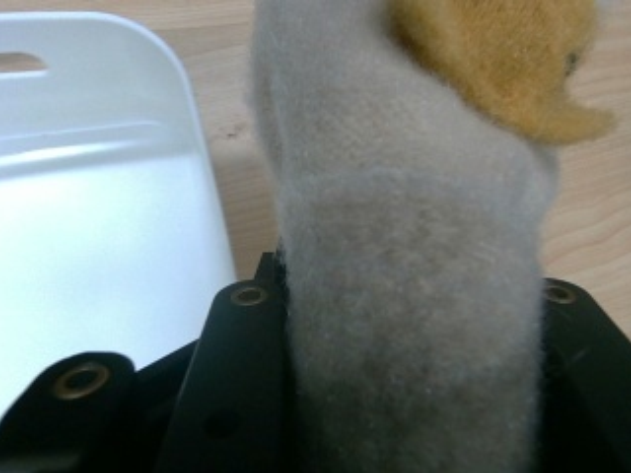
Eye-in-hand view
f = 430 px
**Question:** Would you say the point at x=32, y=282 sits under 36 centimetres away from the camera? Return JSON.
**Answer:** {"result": true}

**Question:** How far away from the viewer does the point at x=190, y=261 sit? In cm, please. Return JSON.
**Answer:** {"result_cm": 26.3}

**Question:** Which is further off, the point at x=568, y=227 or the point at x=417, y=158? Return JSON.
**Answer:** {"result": "point at x=568, y=227"}

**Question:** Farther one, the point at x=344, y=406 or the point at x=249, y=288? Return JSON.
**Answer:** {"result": "point at x=249, y=288"}

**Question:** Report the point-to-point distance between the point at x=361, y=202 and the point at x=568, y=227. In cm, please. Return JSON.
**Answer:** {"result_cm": 29.3}

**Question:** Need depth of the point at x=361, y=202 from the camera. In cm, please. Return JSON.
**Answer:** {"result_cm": 6.8}

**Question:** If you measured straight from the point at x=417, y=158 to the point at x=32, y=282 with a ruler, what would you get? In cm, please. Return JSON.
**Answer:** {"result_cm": 25.5}

